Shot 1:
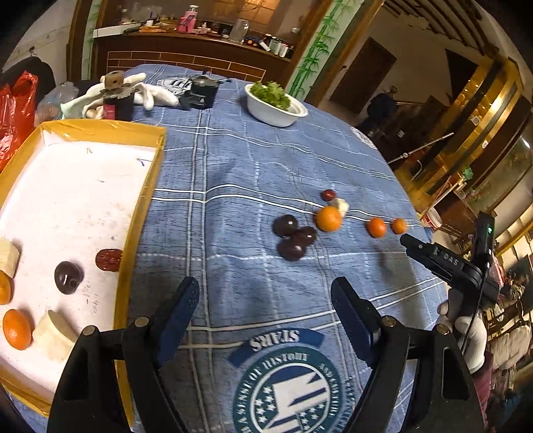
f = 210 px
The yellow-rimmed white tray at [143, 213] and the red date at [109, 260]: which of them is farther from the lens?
yellow-rimmed white tray
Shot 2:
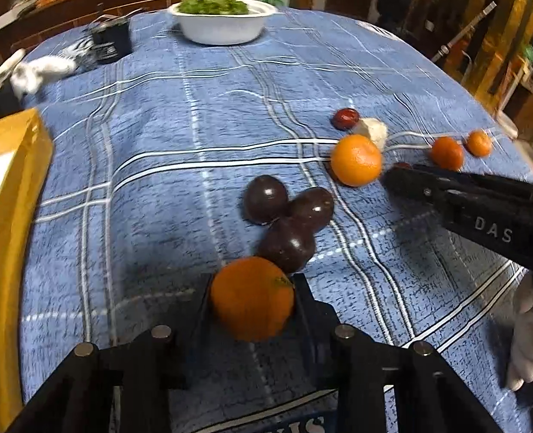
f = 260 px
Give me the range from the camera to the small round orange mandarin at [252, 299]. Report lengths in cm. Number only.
9.6
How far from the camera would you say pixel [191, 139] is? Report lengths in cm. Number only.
16.5
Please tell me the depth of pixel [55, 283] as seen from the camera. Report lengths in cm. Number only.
11.0
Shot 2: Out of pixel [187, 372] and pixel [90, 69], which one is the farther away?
pixel [90, 69]
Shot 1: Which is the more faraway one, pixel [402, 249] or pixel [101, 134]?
pixel [402, 249]
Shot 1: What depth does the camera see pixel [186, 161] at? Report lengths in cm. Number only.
24.9
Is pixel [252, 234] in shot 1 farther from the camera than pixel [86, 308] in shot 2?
yes
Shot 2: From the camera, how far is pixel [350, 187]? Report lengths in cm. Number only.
17.4
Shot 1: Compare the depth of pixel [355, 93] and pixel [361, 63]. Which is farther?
pixel [355, 93]
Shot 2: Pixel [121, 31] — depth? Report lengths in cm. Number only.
23.7
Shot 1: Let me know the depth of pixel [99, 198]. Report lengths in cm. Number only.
17.0
